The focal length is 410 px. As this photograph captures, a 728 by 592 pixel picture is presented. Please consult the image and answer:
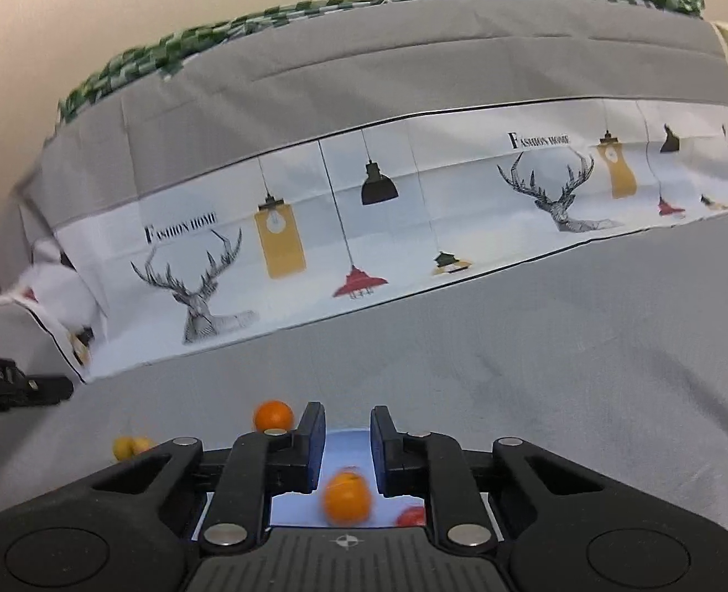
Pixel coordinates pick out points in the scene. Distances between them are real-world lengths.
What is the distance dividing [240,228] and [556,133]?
55.5 cm

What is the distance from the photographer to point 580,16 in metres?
0.58

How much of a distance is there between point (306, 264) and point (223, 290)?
14.0cm

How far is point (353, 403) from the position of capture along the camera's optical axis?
0.39 m

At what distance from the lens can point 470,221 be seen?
645mm

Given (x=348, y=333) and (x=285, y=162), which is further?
(x=285, y=162)

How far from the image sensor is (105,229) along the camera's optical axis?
59.4 centimetres

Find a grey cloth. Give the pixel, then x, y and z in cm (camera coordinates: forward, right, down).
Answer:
(573, 366), at (35.4, 20.0, 6.5)

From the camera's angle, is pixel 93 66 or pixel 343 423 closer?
pixel 343 423

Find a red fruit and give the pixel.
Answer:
[412,516]

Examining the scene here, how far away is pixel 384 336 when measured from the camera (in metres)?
0.48

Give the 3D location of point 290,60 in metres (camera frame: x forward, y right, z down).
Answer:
(0.591, -0.116, -0.387)

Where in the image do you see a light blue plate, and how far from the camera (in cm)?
[346, 438], 32.3 cm

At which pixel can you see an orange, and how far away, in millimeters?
(346, 497), 259 millimeters

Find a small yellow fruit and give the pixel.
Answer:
[129, 446]

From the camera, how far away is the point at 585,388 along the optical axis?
32.5 cm

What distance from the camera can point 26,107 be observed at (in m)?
0.66

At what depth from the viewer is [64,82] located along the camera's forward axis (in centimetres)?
66.1

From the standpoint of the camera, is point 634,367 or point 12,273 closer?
point 634,367

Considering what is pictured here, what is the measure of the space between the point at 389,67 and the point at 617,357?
53.5 centimetres

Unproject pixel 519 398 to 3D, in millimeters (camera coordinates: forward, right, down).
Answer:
(341, 138, 89)

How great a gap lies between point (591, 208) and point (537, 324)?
0.35 m
